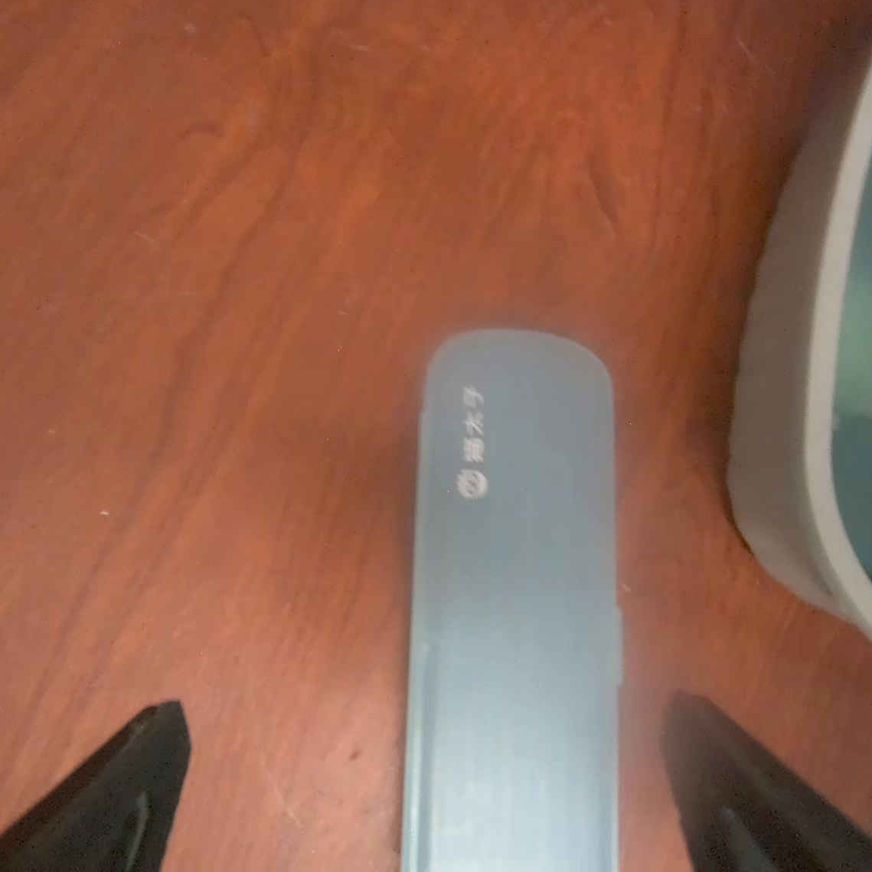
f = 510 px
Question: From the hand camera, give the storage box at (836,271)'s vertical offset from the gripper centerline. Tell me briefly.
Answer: Target offset 5.5 cm up.

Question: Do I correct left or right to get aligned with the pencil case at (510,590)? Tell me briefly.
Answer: I'd say right.

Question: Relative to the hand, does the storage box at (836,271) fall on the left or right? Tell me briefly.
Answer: Confirmed: right.

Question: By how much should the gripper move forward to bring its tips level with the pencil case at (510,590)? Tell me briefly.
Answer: About 8.1 cm, forward only.

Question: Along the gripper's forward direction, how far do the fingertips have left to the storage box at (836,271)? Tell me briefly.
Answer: I'd say 10.8 cm.

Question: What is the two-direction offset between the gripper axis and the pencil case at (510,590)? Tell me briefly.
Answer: You'd move 2.9 cm right and 4.9 cm down.

